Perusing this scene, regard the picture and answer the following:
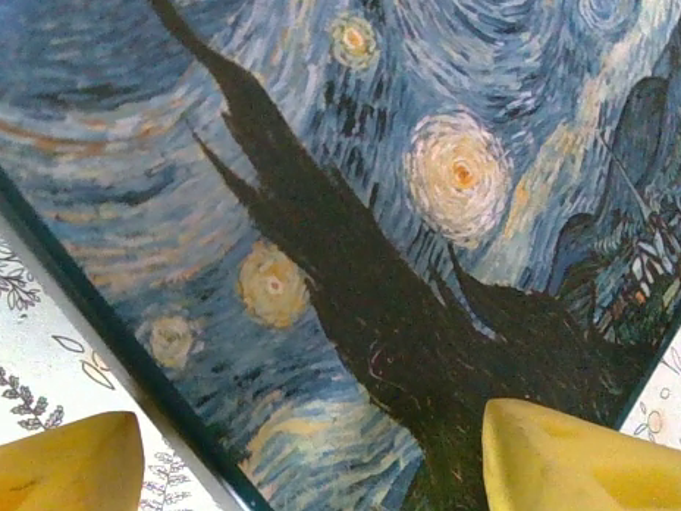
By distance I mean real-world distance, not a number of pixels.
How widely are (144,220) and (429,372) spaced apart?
5.6 centimetres

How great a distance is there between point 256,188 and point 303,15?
30 millimetres

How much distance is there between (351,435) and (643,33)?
11.5 centimetres

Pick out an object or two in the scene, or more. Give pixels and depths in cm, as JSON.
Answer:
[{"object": "swirl-painted tin lid", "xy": [338, 138], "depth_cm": 9.5}]

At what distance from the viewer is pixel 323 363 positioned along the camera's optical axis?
0.09 meters

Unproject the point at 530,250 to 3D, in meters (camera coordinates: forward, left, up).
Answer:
(0.116, -0.038, 0.001)

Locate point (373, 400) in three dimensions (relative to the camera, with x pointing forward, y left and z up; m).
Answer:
(0.097, -0.005, -0.024)

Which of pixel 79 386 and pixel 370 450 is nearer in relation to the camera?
pixel 370 450

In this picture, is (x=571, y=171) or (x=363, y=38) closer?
(x=363, y=38)

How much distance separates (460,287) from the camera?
0.11m

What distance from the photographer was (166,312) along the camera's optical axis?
7.8cm

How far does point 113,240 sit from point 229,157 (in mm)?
21

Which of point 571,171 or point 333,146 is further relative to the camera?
point 571,171

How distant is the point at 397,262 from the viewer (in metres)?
0.10

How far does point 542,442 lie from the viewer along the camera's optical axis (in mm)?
79

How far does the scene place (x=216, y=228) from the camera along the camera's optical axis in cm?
8.4

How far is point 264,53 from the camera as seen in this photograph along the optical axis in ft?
0.29

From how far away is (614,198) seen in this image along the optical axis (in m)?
0.13
